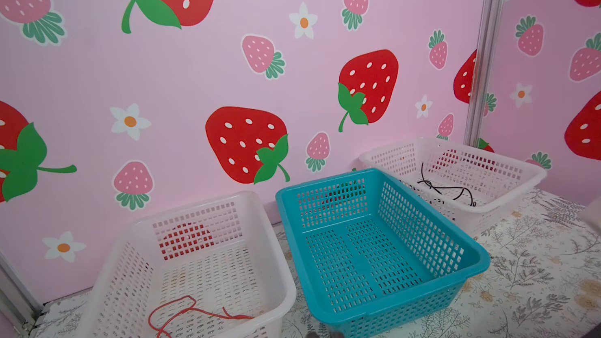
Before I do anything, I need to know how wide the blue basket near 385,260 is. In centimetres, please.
26.0
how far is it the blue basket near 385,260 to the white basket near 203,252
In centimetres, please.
38.9
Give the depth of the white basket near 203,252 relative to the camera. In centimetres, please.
59.9
